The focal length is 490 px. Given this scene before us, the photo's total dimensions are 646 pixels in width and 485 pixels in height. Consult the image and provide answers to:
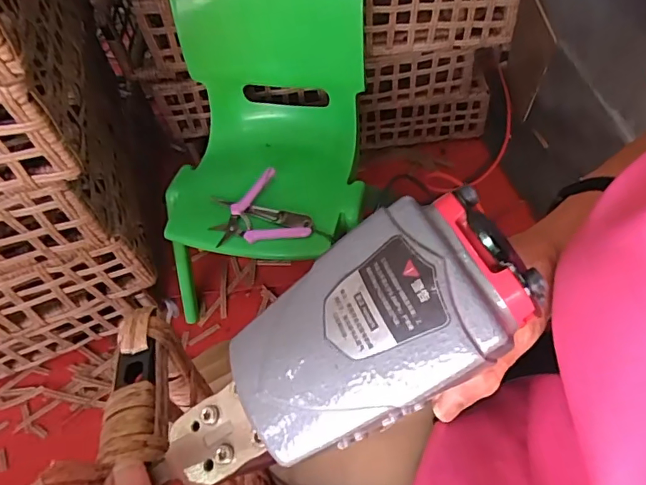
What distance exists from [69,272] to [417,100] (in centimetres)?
73.4

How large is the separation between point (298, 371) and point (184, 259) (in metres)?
0.775

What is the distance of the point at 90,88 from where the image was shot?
1.065 metres

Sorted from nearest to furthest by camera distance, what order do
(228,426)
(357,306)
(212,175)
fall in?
1. (357,306)
2. (228,426)
3. (212,175)

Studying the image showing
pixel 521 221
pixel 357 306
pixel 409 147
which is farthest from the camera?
pixel 409 147

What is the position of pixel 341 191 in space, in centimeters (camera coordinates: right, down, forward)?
(3.0, -8.1, 76.2)

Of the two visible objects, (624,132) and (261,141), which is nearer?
(261,141)

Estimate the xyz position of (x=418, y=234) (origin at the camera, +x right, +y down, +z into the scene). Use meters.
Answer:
(0.031, -0.002, 0.154)

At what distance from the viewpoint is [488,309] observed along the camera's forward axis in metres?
0.142

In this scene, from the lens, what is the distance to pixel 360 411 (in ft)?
0.509

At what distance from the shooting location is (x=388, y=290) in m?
0.151

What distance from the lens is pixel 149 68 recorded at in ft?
3.039

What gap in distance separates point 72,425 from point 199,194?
0.463m

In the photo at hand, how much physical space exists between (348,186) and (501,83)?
592 millimetres

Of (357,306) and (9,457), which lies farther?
(9,457)

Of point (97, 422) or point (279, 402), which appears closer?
point (279, 402)

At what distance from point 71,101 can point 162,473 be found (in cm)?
54.4

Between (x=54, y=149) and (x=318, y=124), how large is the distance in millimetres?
431

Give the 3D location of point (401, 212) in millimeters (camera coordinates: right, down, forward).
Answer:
(27, -10, 161)

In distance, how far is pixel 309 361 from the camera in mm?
160

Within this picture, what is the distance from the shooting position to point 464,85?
101.6cm

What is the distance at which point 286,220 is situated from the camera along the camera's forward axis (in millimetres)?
745

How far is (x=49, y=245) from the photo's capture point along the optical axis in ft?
2.163
